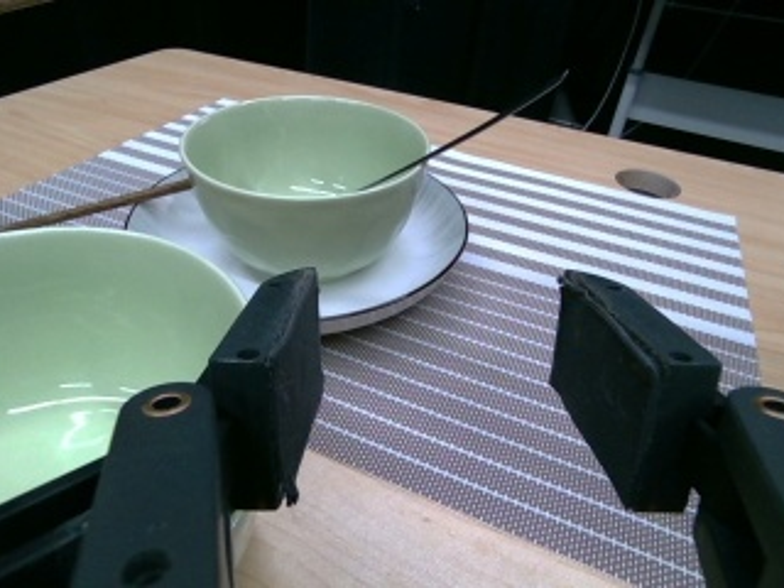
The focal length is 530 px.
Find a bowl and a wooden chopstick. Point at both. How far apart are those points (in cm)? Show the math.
Bowl: at (282, 155), depth ≈ 31.4 cm
Wooden chopstick: at (160, 189), depth ≈ 28.8 cm
Gap in the image plane ≈ 6.6 cm
Depth gap = 31.4 - 28.8 = 2.6 cm
Distance = √(gap in the image plane² + depth gap²) = √(6.6² + 2.6²) = 7.1 cm
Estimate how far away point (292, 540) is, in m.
0.181
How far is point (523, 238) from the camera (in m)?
0.340
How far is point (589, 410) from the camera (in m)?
0.090
